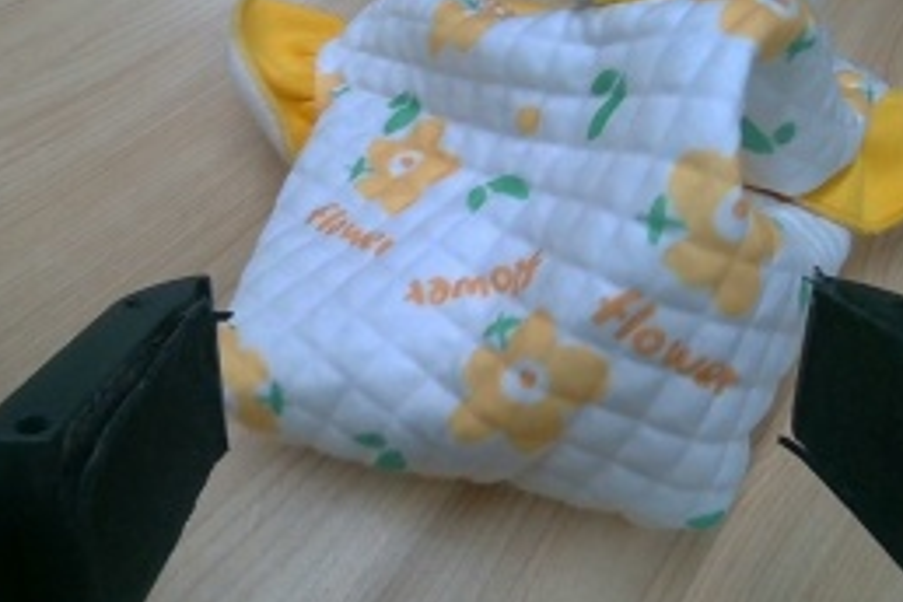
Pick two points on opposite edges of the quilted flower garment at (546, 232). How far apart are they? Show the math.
Real span ≈ 10.4 cm
Edges: (495, 481), (593, 9)
Span in pixels = √((593 − 495)² + (481 − 9)²) = 482 px
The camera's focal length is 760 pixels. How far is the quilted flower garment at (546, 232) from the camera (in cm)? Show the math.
Distance = focal length × real span ÷ span in pixels = 760 × 10.4 ÷ 482 = 16.4 cm
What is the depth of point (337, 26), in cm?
23.7
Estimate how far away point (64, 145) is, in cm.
24.1
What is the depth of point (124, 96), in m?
0.25
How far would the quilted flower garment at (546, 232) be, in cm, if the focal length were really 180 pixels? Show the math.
Distance = focal length × real span ÷ span in pixels = 180 × 10.4 ÷ 482 = 3.9 cm
